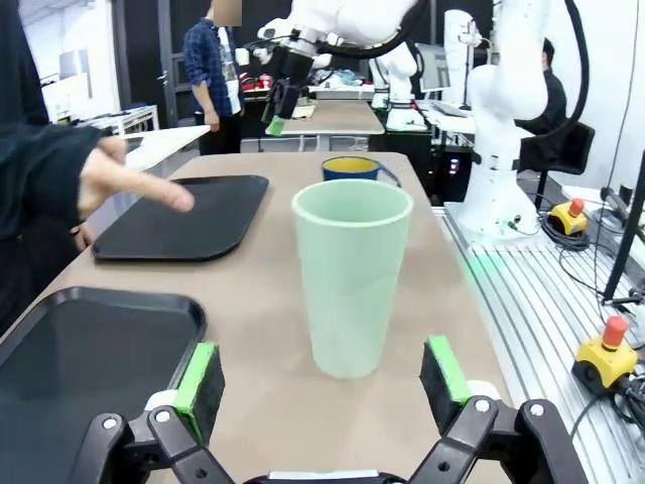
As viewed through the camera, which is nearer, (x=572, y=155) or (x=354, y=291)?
(x=354, y=291)

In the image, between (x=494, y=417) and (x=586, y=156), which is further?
(x=586, y=156)

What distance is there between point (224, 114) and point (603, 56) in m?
3.004

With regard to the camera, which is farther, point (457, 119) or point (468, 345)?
point (457, 119)

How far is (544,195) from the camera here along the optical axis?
3.129 metres

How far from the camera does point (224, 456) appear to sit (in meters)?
0.248

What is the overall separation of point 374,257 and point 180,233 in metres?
0.421

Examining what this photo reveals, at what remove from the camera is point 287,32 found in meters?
0.592

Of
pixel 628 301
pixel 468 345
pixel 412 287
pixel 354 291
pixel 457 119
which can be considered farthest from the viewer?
pixel 457 119

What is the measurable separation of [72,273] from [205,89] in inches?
75.94

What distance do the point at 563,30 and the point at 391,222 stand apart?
12.462ft

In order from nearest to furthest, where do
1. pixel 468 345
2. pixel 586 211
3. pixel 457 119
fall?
pixel 468 345 < pixel 586 211 < pixel 457 119

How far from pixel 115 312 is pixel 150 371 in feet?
0.398

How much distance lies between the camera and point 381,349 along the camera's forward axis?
0.314 metres

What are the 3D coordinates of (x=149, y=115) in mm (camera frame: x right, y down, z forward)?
(-2154, -1671, 4013)

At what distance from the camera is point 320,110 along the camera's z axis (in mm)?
2252

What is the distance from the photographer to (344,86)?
11.655 ft

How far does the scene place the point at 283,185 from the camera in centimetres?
75.3

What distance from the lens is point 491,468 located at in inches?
8.93

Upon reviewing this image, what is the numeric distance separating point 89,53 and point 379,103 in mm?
4783

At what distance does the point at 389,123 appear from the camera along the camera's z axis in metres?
1.823

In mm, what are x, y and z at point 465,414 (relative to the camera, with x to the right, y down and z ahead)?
(39, 45, 87)

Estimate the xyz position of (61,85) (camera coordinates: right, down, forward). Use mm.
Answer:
(-2980, -1879, 3122)
